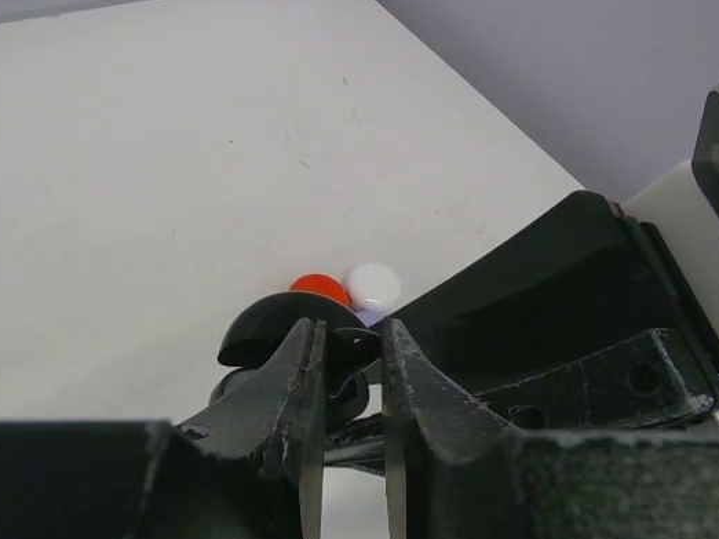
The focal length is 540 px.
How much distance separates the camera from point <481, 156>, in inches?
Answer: Approximately 24.3 inches.
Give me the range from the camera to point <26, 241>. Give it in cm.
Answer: Approximately 40.2 centimetres.
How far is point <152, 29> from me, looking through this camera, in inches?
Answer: Approximately 22.7 inches.
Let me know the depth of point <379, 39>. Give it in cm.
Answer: Approximately 69.3 centimetres.
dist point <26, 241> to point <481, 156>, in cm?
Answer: Approximately 45.8 centimetres.
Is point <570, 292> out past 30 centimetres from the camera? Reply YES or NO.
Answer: NO.
